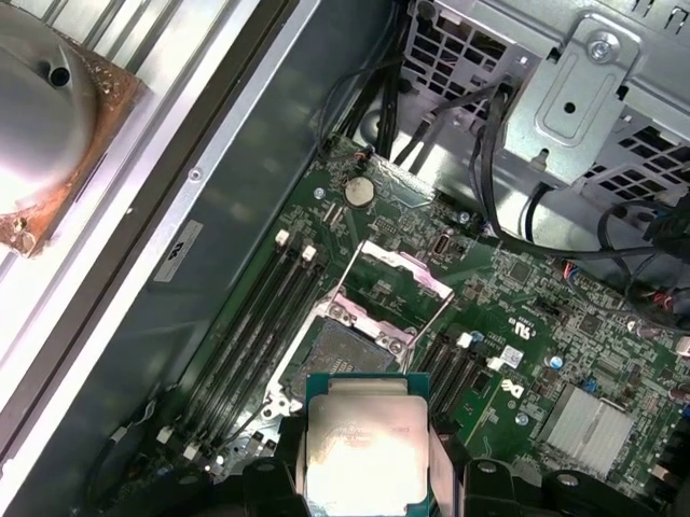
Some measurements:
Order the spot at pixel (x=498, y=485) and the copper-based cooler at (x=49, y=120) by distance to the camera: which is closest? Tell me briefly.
The spot at pixel (x=498, y=485) is nearer.
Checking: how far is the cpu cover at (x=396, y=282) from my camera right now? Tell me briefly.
0.292 metres, roughly.
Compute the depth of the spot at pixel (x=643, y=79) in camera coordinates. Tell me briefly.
0.218 metres or so.
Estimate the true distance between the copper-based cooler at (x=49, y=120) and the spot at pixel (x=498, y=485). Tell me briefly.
Just about 0.323 metres.
